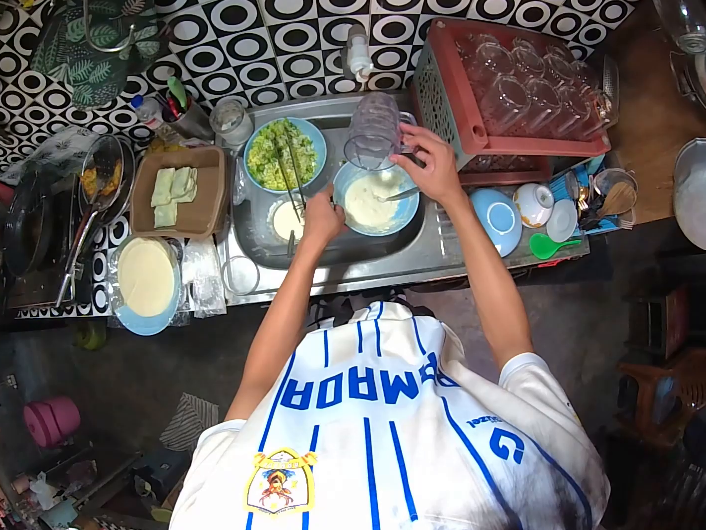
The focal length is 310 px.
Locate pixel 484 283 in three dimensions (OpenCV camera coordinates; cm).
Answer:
(20.2, 3.0, 43.9)

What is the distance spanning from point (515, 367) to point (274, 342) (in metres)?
0.34

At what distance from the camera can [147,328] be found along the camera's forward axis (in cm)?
67.0

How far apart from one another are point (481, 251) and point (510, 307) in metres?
0.10

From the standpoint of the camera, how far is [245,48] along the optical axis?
48.6cm

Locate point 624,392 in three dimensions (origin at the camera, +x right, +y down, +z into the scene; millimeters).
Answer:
(2231, 1081, 1592)

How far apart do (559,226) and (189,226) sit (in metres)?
0.98

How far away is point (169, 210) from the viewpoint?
68.0cm

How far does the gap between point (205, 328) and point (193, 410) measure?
50.8cm

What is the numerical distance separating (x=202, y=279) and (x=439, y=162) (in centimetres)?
56.3

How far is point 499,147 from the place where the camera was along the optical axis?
1.515 ft

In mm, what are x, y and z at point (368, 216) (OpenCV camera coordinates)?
(34, -105, 658)

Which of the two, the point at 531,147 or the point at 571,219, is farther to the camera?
the point at 571,219

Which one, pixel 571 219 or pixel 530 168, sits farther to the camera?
pixel 530 168

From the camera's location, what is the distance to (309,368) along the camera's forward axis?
39.0cm

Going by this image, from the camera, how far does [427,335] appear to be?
0.43 m

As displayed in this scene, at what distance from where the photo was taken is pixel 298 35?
48.5 cm

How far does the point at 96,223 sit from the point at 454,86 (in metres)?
0.94

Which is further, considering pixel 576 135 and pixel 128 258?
pixel 128 258

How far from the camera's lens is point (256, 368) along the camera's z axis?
0.41m

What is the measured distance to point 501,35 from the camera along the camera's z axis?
1.489 ft
